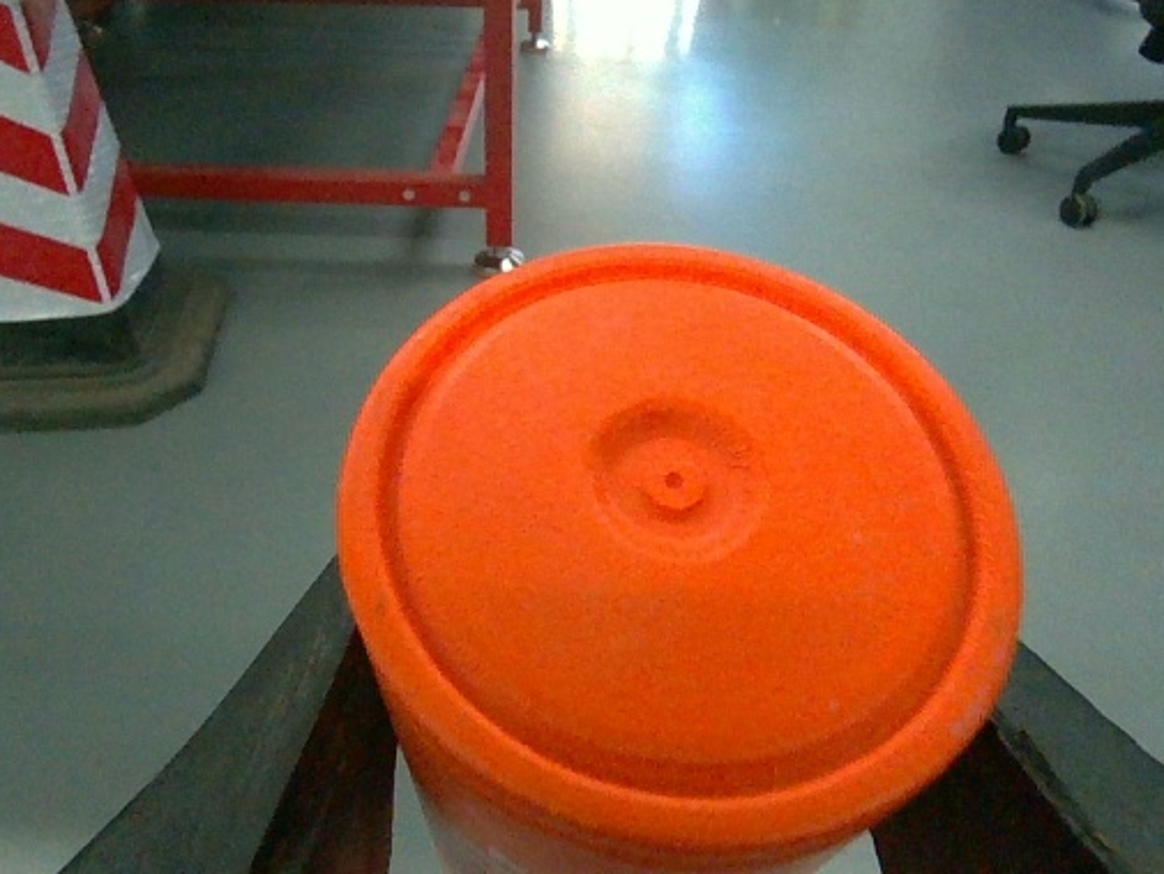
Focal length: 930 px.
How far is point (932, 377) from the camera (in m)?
0.069
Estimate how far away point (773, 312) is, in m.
0.069
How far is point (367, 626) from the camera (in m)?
0.062
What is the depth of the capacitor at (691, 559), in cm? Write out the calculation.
Physical span: about 4.7 cm
Opposite edges: (337, 559), (1019, 559)
Apparent span = 1019 - 337 = 682 px
Depth = focal length * physical span / apparent span = 930 * 4.7 / 682 = 6.4 cm
